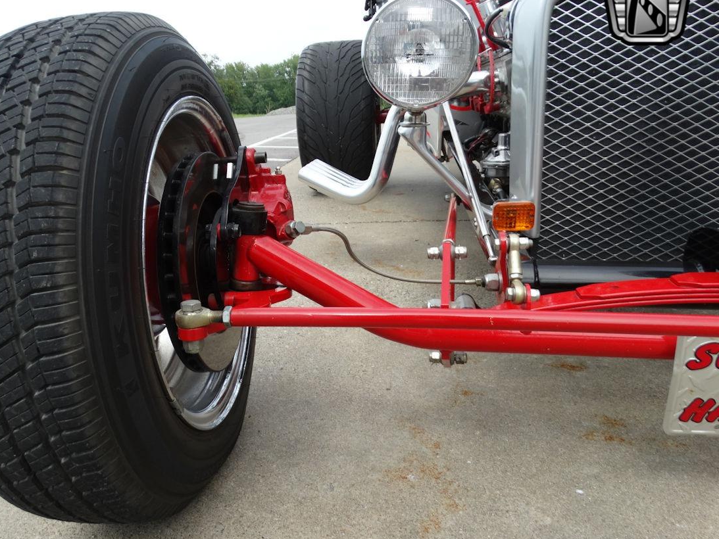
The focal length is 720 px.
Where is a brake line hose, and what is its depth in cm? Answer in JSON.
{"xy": [310, 229], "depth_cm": 117.7}
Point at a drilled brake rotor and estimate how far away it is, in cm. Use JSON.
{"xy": [196, 250], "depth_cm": 97.7}
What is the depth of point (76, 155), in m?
0.791
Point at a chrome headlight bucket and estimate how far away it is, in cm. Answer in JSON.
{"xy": [419, 50], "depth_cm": 98.3}
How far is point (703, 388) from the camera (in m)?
0.860
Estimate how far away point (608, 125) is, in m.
1.042
